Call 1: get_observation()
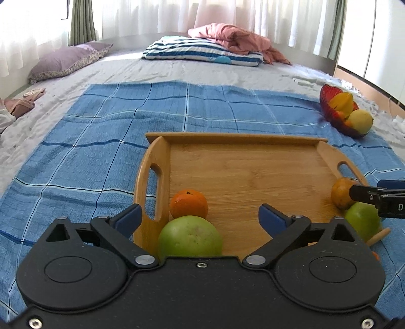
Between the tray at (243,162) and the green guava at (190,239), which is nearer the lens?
The closer one is the green guava.

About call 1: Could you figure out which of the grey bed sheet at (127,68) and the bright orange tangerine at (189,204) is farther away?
The grey bed sheet sits farther back.

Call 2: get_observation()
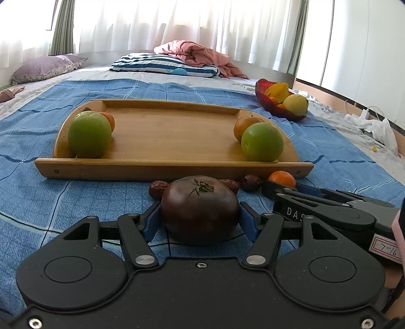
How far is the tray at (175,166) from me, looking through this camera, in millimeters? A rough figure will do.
The depth is 199 mm.

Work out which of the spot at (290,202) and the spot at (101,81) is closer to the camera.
The nearer one is the spot at (290,202).

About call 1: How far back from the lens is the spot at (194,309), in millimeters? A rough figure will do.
Depth: 39 mm.

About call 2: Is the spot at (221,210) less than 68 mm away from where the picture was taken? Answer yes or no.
no

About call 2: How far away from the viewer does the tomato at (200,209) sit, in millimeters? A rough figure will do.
Approximately 125 mm.

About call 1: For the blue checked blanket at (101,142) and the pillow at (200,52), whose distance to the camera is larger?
The more distant is the pillow.

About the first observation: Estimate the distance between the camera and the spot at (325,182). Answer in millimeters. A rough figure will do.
It's 274 mm away.

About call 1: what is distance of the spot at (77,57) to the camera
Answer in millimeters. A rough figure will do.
Close to 877 mm.

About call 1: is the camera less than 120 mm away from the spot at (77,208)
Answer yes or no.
no

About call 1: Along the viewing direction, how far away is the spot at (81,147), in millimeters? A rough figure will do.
Approximately 302 mm.

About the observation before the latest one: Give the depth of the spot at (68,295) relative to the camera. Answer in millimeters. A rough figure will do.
Looks like 34 mm.

